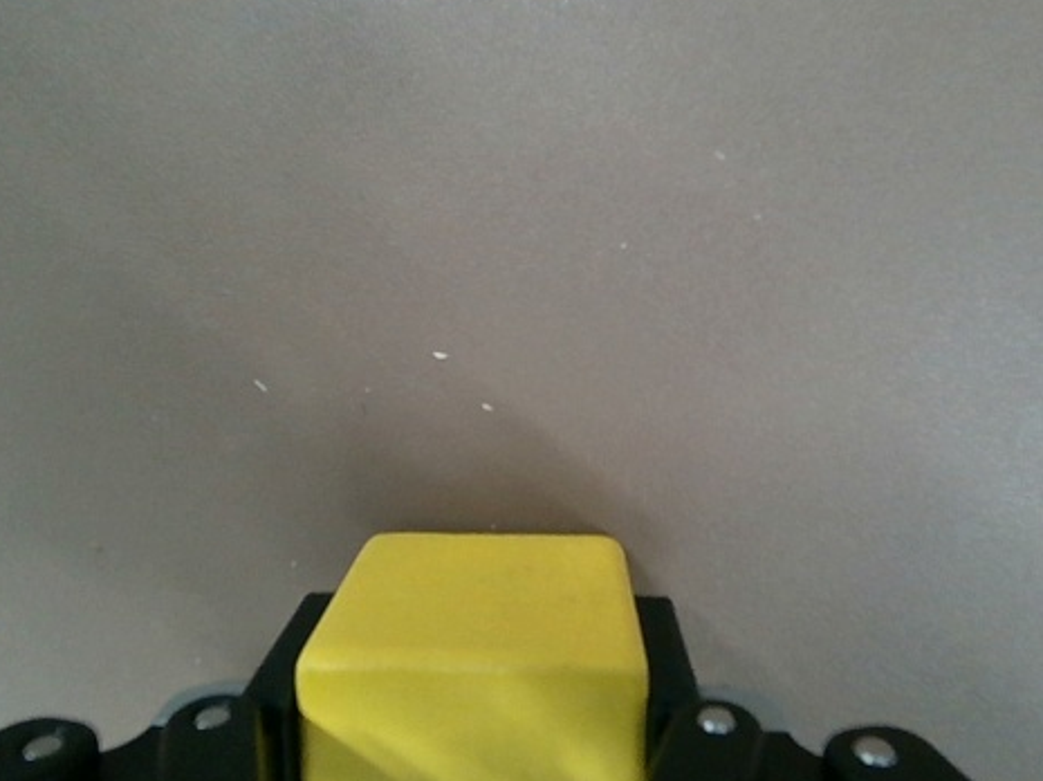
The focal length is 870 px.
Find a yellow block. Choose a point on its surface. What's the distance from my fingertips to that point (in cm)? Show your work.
Where the fingertips would meet: pixel (493, 645), depth ≈ 16.4 cm
Yellow block: pixel (472, 678), depth ≈ 11.4 cm
Ahead = object depth - fingertip depth = 11.4 - 16.4 = -5.0 cm
Right of the fingertips ≈ 0.0 cm
Down from the fingertips ≈ -1.4 cm
Straight-line distance = √(ahead² + right² + down²) = √((-5.0)² + 0.0² + (-1.4)²) = 5.2 cm
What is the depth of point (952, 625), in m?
0.163
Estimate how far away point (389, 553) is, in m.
0.147
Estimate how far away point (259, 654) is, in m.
0.172
